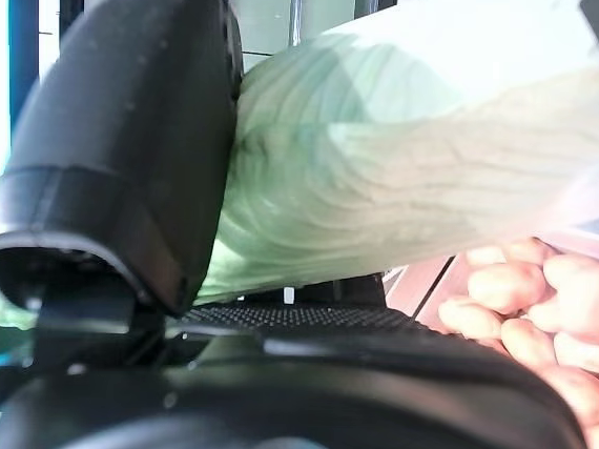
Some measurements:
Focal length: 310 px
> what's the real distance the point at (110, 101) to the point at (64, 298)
3.5 centimeters
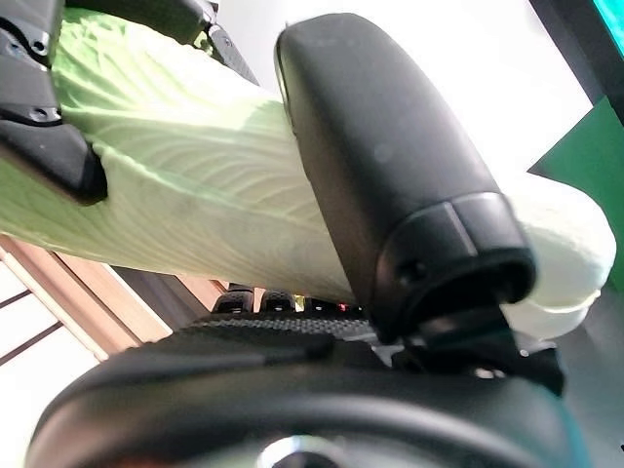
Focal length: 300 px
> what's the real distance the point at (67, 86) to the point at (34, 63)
1.3 centimeters
